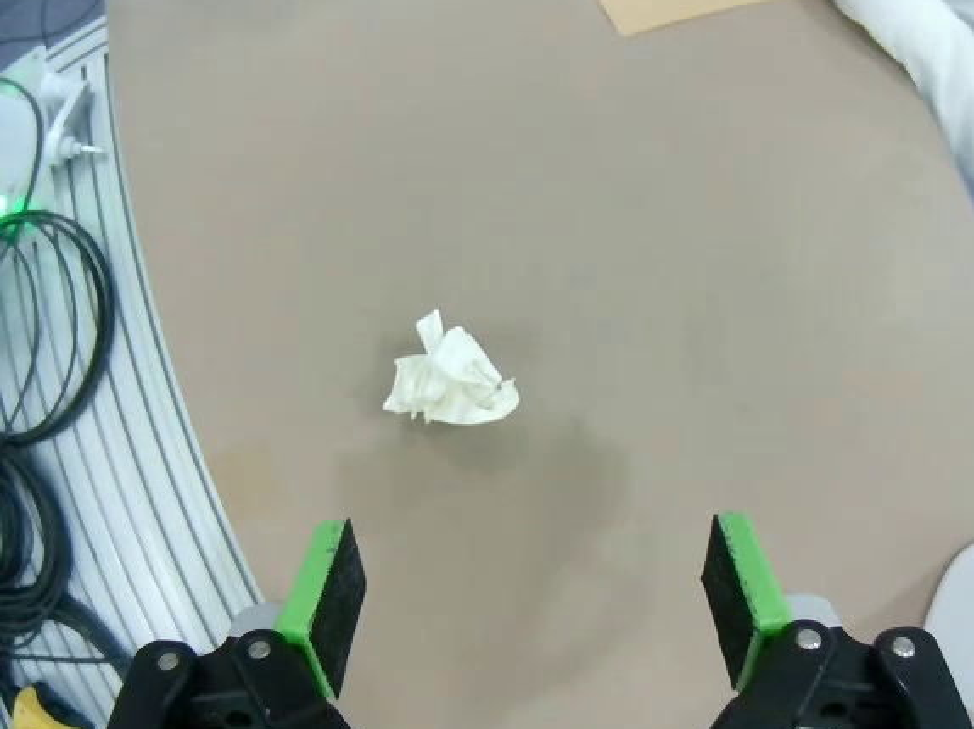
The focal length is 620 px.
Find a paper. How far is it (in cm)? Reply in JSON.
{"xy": [448, 373], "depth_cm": 31.9}
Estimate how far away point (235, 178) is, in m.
0.34
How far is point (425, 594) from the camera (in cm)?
34.2
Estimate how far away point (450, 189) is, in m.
0.36
